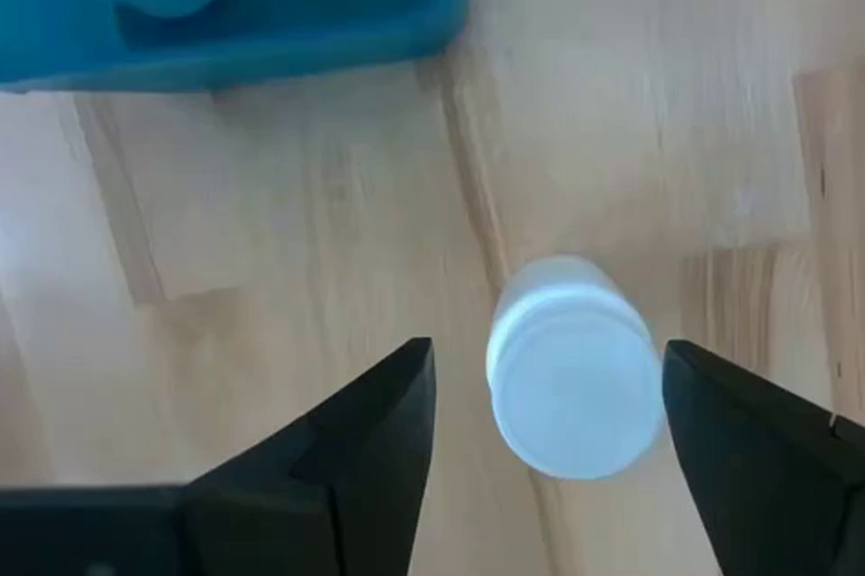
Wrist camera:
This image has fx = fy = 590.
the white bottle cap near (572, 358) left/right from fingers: right 5mm
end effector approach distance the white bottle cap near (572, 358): 11mm
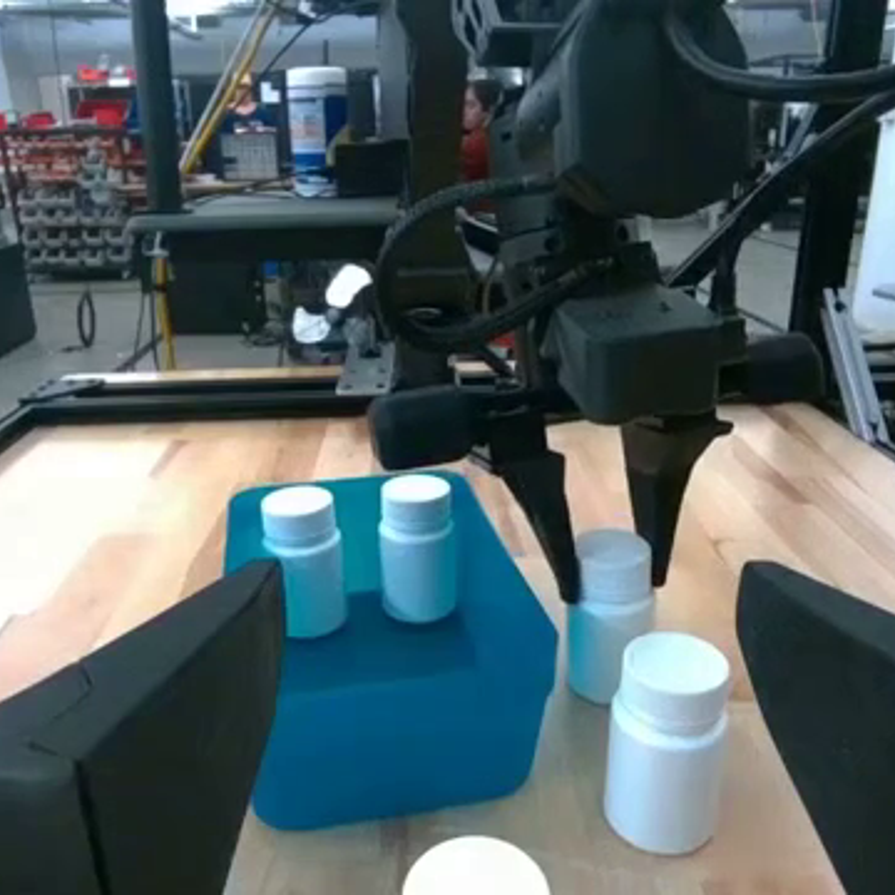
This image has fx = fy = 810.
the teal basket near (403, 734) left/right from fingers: left 24mm
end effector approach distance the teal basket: 142mm
